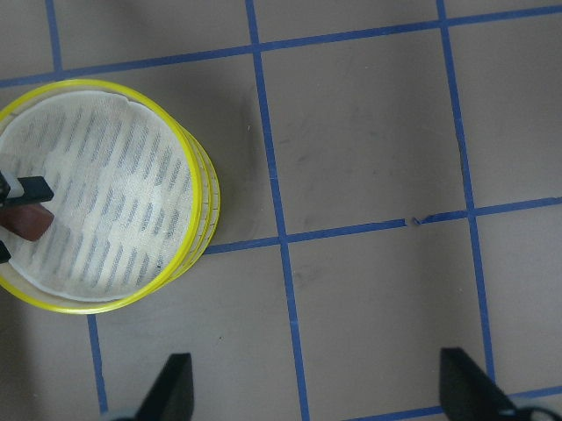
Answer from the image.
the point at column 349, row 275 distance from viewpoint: 50.3 cm.
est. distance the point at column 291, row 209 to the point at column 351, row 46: 21.4 cm.
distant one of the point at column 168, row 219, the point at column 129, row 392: The point at column 129, row 392.
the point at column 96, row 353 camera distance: 49.5 cm.
